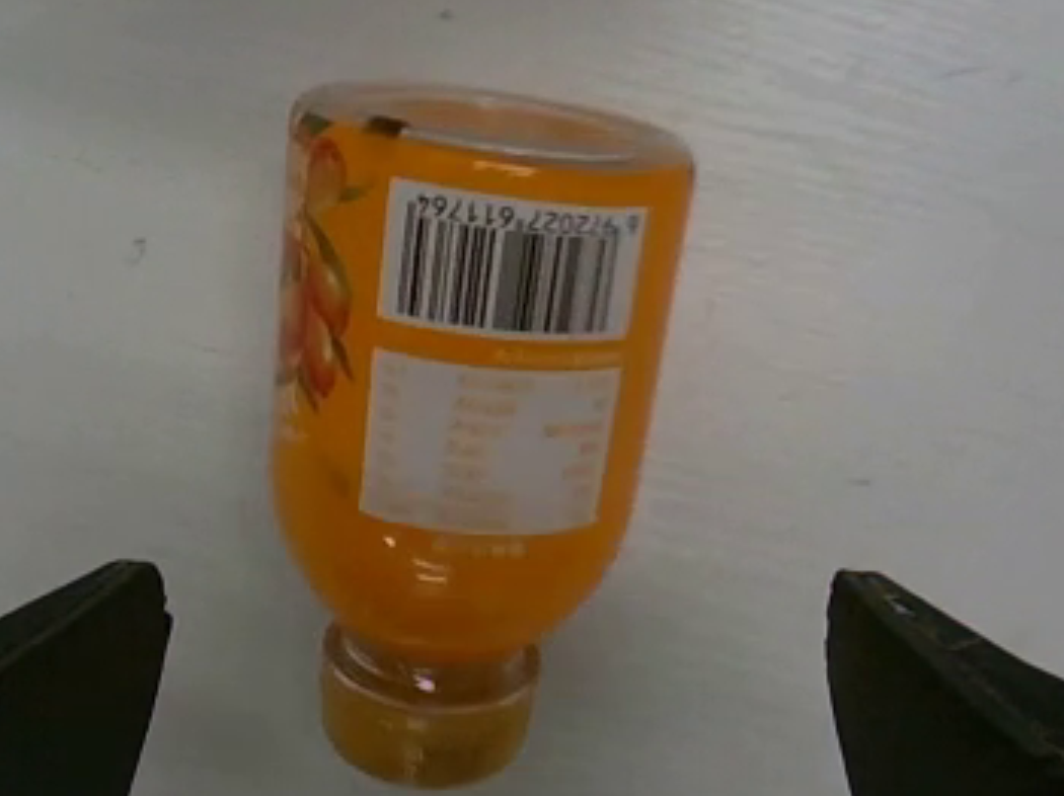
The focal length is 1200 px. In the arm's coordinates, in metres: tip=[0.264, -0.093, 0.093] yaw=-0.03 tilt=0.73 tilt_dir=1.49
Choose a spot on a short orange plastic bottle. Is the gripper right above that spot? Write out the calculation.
Short orange plastic bottle: at (472, 405)
Where the gripper would land: (487, 547)
Offset right in the image ≈ -0.002 m
Offset up in the image ≈ 0.022 m
Image right, in the arm's axes = (cos(yaw), sin(yaw)) = (cos(-0.03), sin(-0.03)) = (1.000, -0.030)
Image up, in the arm's axes = (-sin(yaw), cos(yaw)) = (0.030, 1.000)
Move = offset right × image right + offset up × image up = -0.002 × (1.000, -0.030) + 0.022 × (0.030, 1.000) = (-0.001, 0.022) m
New position = tip + move = (0.264, -0.093) + (-0.001, 0.022) = (0.263, -0.071) m
Distance to move = √((-0.001)² + 0.022²) = 0.022 m
Lined up (within 0.02 m)? 0.022 ≥ 0.02, so no
